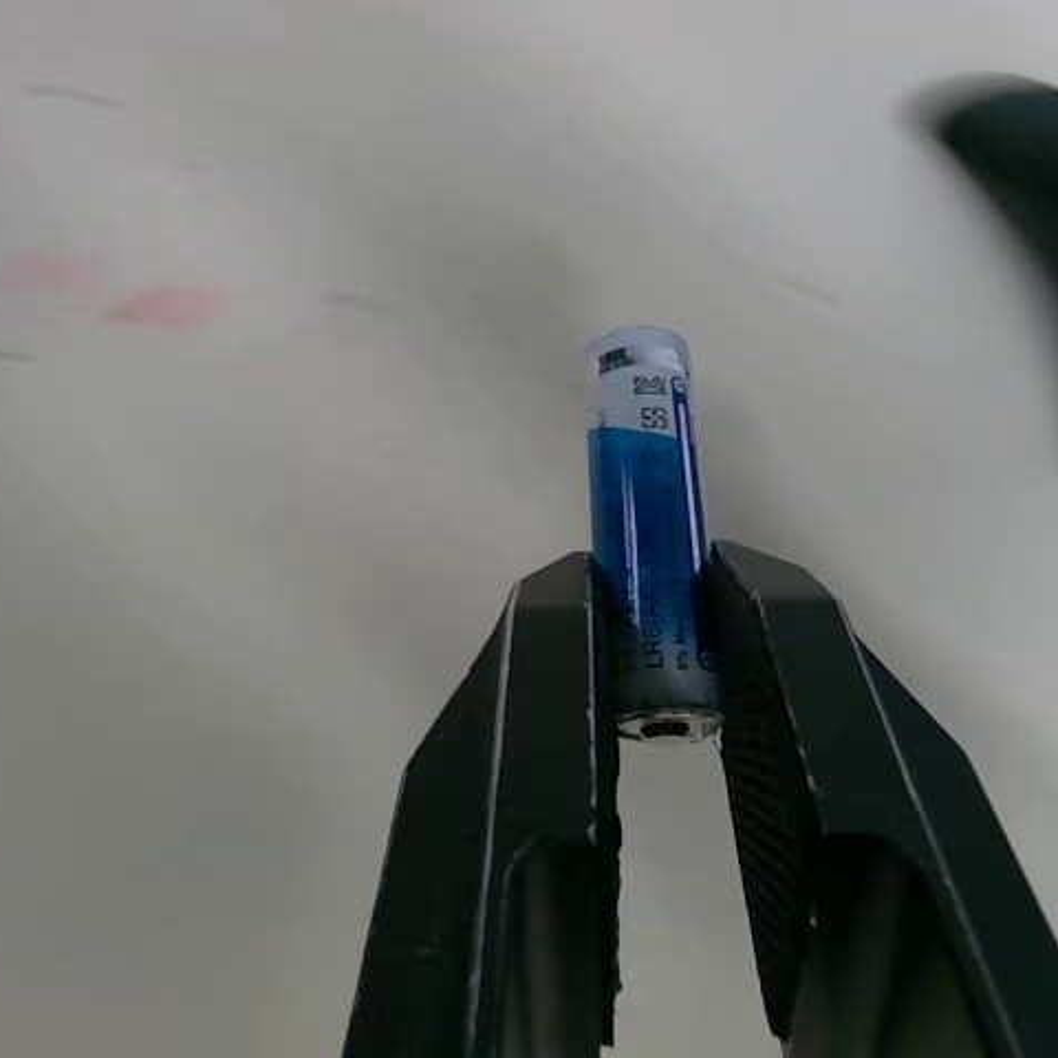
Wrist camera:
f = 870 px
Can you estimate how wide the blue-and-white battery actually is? 1.3 cm
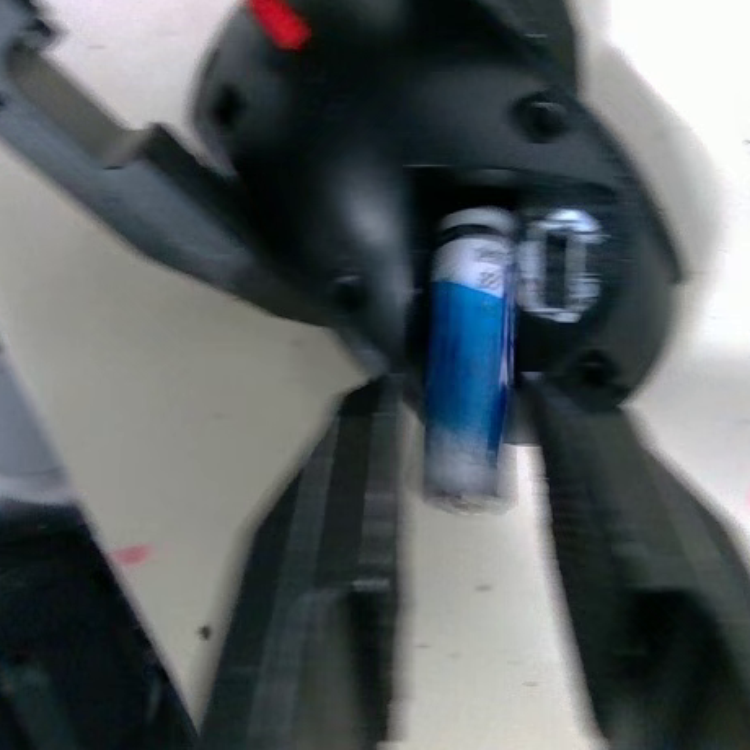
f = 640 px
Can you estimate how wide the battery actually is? 1.3 cm
